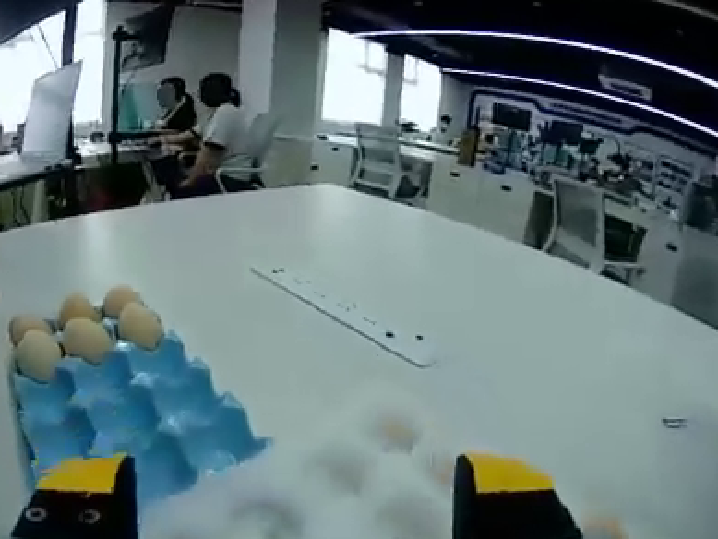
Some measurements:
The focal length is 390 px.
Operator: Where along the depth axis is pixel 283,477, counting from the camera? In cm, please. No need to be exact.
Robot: 19 cm
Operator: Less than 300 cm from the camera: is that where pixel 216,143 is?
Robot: yep
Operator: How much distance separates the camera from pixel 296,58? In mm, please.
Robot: 3992 mm
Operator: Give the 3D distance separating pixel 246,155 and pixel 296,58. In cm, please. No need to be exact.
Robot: 258 cm
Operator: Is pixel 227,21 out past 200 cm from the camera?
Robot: yep
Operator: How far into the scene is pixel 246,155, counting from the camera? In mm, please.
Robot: 2135 mm
